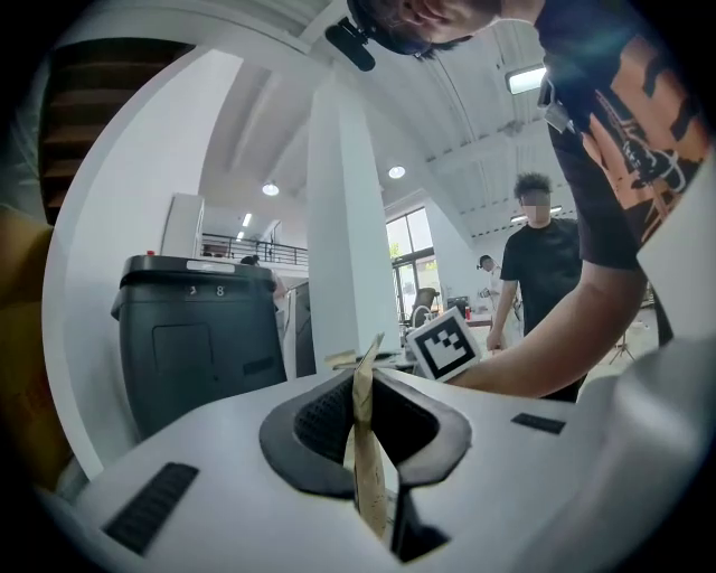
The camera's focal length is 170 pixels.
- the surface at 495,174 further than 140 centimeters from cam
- Yes
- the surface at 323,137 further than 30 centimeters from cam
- Yes
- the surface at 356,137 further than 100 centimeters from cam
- No
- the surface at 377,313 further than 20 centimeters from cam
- Yes
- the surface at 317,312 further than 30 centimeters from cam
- Yes
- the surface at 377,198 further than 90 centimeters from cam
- No
